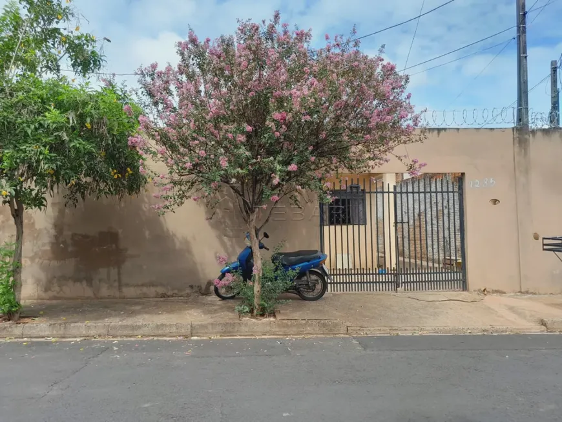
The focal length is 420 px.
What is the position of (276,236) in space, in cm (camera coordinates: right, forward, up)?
(-11, 920, -56)

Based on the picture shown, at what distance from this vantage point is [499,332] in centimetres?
667

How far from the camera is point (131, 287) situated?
29.3 feet

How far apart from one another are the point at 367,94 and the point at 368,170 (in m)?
2.17

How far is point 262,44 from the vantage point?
6.16 metres

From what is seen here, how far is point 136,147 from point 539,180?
8.49m

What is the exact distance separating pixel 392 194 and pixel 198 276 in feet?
15.6

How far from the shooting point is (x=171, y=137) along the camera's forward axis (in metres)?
6.24

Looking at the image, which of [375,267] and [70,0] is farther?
[375,267]

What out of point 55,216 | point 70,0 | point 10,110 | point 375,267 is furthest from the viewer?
point 375,267

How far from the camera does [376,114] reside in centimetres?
636

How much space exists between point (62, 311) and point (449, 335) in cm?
679

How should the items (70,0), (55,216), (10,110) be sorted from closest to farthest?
(10,110)
(70,0)
(55,216)

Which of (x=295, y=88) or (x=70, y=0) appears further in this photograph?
(x=70, y=0)

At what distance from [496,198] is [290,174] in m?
5.51

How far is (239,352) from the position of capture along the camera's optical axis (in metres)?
5.54

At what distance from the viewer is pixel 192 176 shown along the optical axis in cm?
735

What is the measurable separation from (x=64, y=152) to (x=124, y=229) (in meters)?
3.19

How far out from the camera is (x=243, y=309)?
6.98m

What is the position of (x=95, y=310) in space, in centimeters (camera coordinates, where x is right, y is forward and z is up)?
(-344, 776, -185)

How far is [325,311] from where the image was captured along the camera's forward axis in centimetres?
748

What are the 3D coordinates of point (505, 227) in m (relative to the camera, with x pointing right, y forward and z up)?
(5.01, 9.32, -0.38)

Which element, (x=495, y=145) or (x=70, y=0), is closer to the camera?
(x=70, y=0)
